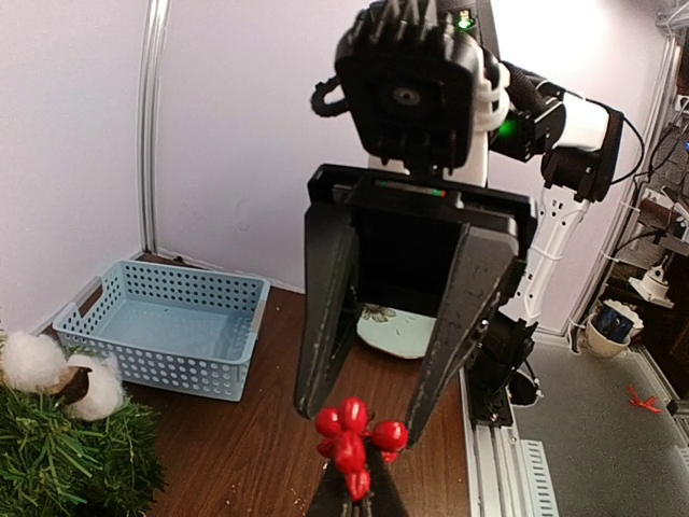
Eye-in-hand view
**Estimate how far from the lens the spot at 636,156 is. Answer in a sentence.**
The photo places the spot at 636,156 at a depth of 533 mm.

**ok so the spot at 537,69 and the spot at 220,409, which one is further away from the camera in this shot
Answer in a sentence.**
Looking at the spot at 537,69 and the spot at 220,409, the one further back is the spot at 537,69.

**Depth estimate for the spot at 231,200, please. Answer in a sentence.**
Looking through the camera, the spot at 231,200 is about 731 mm away.

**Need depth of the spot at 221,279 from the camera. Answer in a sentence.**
Seen from the camera, the spot at 221,279 lies at a depth of 578 mm.

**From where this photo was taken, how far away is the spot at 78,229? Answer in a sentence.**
The depth of the spot at 78,229 is 553 mm.

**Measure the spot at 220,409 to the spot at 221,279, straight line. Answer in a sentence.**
The Euclidean distance from the spot at 220,409 to the spot at 221,279 measures 226 mm.

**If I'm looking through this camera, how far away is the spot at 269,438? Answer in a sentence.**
As far as I can tell, the spot at 269,438 is 413 mm from the camera.

